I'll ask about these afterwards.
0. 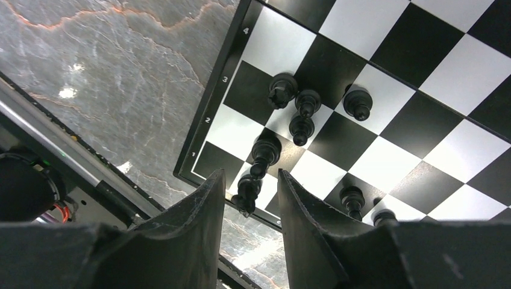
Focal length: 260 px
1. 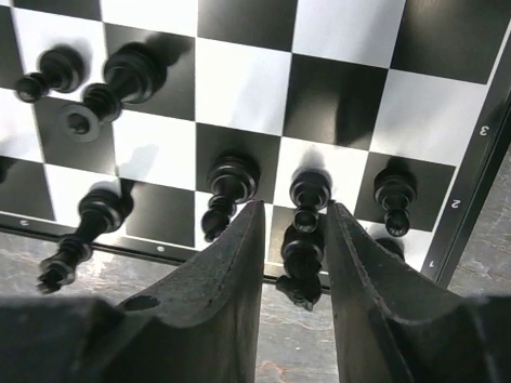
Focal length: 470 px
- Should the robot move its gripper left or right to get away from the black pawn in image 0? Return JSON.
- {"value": "left"}
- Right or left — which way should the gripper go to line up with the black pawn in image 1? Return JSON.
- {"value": "left"}
